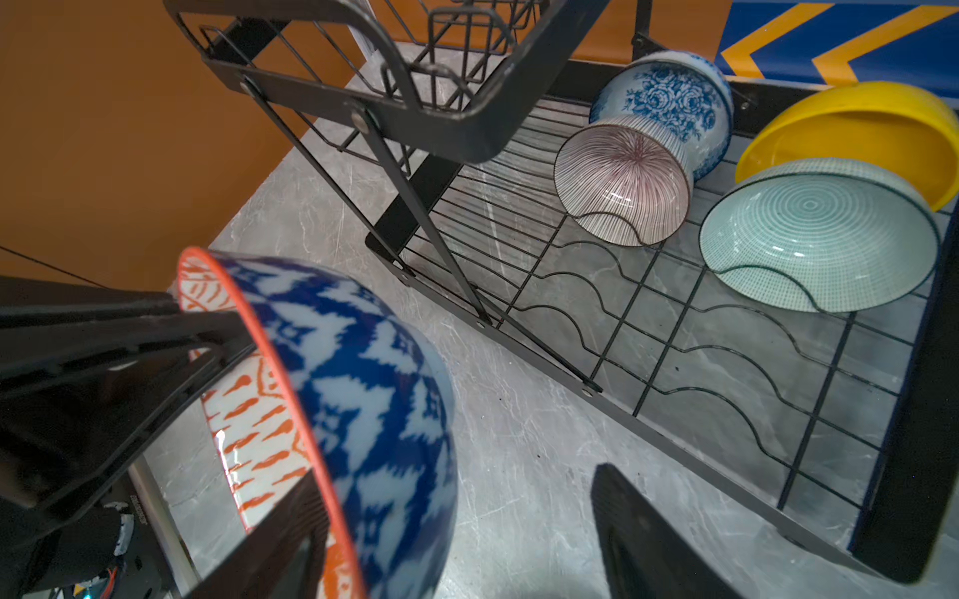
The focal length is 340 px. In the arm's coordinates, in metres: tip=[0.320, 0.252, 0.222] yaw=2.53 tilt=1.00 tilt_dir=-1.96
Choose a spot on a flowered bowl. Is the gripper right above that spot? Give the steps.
Flowered bowl: at (675, 98)
Where the gripper would land: (464, 481)
Error right in the picture ≈ 0.159 m
Error up in the picture ≈ 0.289 m
Picture right, in the arm's axes = (cos(yaw), sin(yaw)) = (cos(2.53), sin(2.53)) = (-0.819, 0.574)
Picture up, in the arm's axes = (-sin(yaw), cos(yaw)) = (-0.574, -0.819)
Move = error right × picture right + error up × picture up = 0.159 × (-0.819, 0.574) + 0.289 × (-0.574, -0.819) = (-0.296, -0.145) m
Target = tip + move = (0.320, 0.252) + (-0.296, -0.145) = (0.024, 0.107) m
Distance to move = √((-0.296)² + (-0.145)²) = 0.330 m
Lined up (within 0.02 m)? 0.330 ≥ 0.02, so no
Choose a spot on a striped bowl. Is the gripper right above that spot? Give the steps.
Striped bowl: at (623, 185)
Where the gripper would land: (464, 481)
Error right in the picture ≈ 0.104 m
Error up in the picture ≈ 0.234 m
Picture right, in the arm's axes = (cos(yaw), sin(yaw)) = (cos(2.53), sin(2.53)) = (-0.819, 0.574)
Picture up, in the arm's axes = (-sin(yaw), cos(yaw)) = (-0.574, -0.819)
Move = error right × picture right + error up × picture up = 0.104 × (-0.819, 0.574) + 0.234 × (-0.574, -0.819) = (-0.219, -0.132) m
Target = tip + move = (0.320, 0.252) + (-0.219, -0.132) = (0.101, 0.120) m
Distance to move = √((-0.219)² + (-0.132)²) = 0.256 m
Lined up (within 0.02 m)? 0.256 ≥ 0.02, so no
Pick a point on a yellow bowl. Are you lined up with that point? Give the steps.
Yellow bowl: at (855, 118)
Where the gripper would land: (464, 481)
Error right in the picture ≈ 0.235 m
Error up in the picture ≈ 0.195 m
Picture right, in the arm's axes = (cos(yaw), sin(yaw)) = (cos(2.53), sin(2.53)) = (-0.819, 0.574)
Picture up, in the arm's axes = (-sin(yaw), cos(yaw)) = (-0.574, -0.819)
Move = error right × picture right + error up × picture up = 0.235 × (-0.819, 0.574) + 0.195 × (-0.574, -0.819) = (-0.304, -0.025) m
Target = tip + move = (0.320, 0.252) + (-0.304, -0.025) = (0.016, 0.227) m
Distance to move = √((-0.304)² + (-0.025)²) = 0.305 m
Lined up (within 0.02 m)? 0.305 ≥ 0.02, so no
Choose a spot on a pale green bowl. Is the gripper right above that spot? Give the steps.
Pale green bowl: at (820, 233)
Where the gripper would land: (464, 481)
Error right in the picture ≈ 0.218 m
Error up in the picture ≈ 0.147 m
Picture right, in the arm's axes = (cos(yaw), sin(yaw)) = (cos(2.53), sin(2.53)) = (-0.819, 0.574)
Picture up, in the arm's axes = (-sin(yaw), cos(yaw)) = (-0.574, -0.819)
Move = error right × picture right + error up × picture up = 0.218 × (-0.819, 0.574) + 0.147 × (-0.574, -0.819) = (-0.263, 0.005) m
Target = tip + move = (0.320, 0.252) + (-0.263, 0.005) = (0.057, 0.257) m
Distance to move = √((-0.263)² + 0.005²) = 0.263 m
Lined up (within 0.02 m)? 0.263 ≥ 0.02, so no
